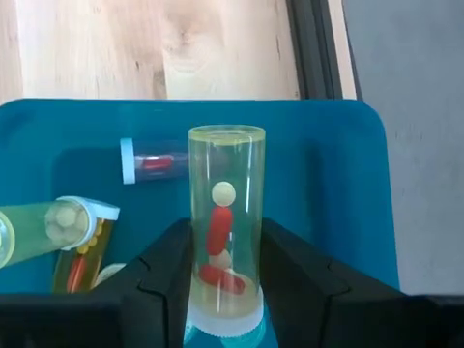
**Question:** If this scene were split into depth-ordered layers for compositing, would the layer for the small translucent pill bottle located at (226, 146) sit above the layer for the white cap located at (128, 156)?
A) yes
B) no
**Answer:** A) yes

**Question:** Suppose the white cap located at (128, 156) and the small translucent pill bottle located at (226, 146) trade spots. Would the white cap located at (128, 156) then be the one farther left in the image?
A) yes
B) no
**Answer:** B) no

**Question:** In a per-half count of items, which half's total, right or left, does the white cap located at (128, 156) not add to?
A) left
B) right
**Answer:** B) right

**Question:** If the white cap located at (128, 156) is ranked as less distant from the camera than the small translucent pill bottle located at (226, 146), is that ranking correct or wrong?
A) wrong
B) correct
**Answer:** A) wrong

